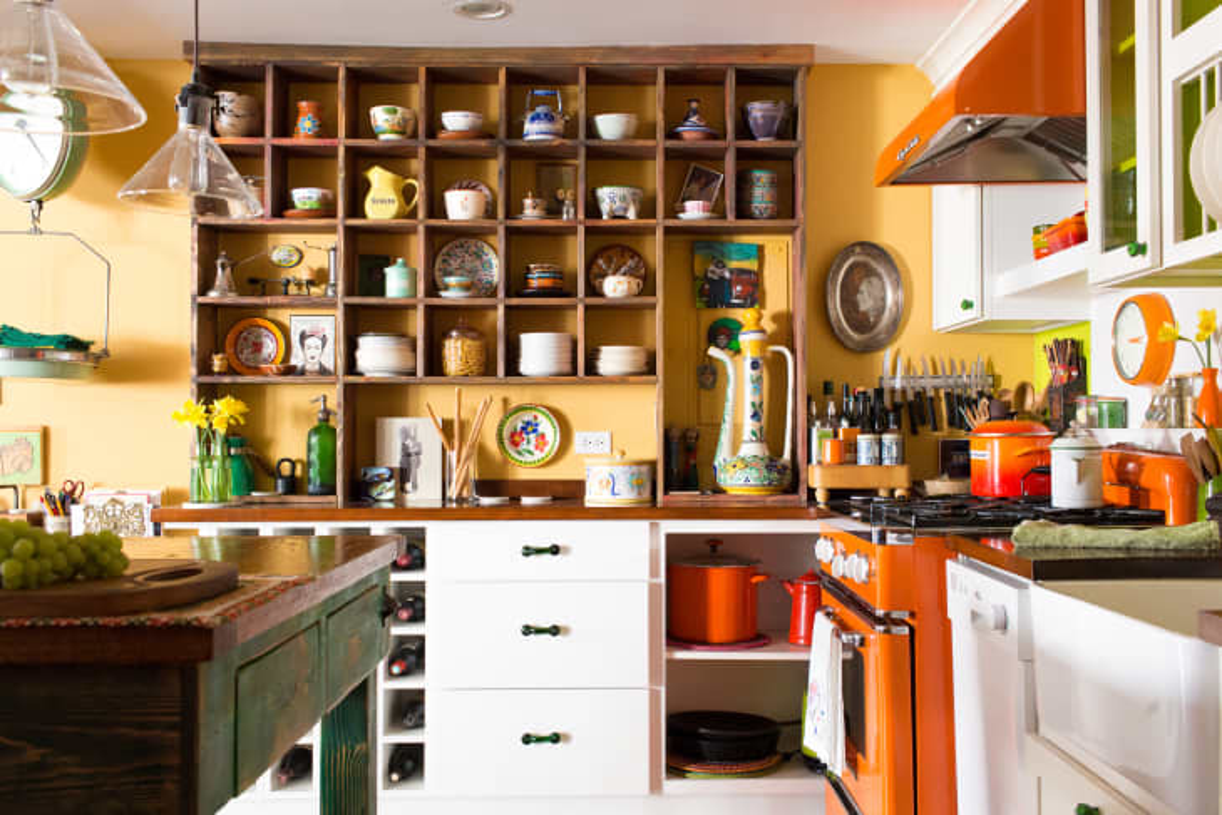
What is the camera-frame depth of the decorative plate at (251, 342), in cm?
367.6
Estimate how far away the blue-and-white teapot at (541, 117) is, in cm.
346.5
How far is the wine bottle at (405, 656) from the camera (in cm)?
324.6
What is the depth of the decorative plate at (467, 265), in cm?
368.8
